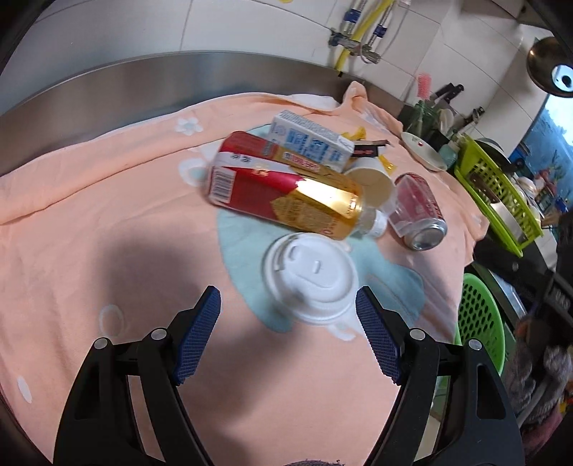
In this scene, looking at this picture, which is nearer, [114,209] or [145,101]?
[114,209]

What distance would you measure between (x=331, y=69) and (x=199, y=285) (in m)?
0.586

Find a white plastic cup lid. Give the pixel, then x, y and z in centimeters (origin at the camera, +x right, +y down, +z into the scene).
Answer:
[311,280], at (1.9, 3.9, 17.7)

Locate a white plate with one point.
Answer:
(423, 153)

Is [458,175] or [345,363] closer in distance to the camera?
[345,363]

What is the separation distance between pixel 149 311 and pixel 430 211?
308 mm

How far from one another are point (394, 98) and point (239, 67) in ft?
1.784

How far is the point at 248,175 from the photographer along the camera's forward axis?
0.558 ft

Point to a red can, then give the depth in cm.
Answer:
(419, 212), 23.8 cm

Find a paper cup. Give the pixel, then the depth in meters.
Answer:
(372, 179), 0.238 meters

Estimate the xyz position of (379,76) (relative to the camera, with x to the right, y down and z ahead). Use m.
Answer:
(0.311, -0.531, 0.572)

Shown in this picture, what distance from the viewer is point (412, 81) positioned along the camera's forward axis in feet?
1.709

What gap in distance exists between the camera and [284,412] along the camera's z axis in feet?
0.390

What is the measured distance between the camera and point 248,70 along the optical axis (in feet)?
1.019

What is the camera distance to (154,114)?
9.67 inches

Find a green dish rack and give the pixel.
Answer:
(497, 200)

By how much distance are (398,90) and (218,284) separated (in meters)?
0.777

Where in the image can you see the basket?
(480, 322)

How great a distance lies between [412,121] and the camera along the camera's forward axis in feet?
2.022

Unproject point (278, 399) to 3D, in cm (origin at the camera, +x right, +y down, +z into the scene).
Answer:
(-0.7, 11.8, 12.4)

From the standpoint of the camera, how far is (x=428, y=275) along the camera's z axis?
25.5 cm

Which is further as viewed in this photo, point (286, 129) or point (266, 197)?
point (286, 129)

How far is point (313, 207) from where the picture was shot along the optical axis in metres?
0.185
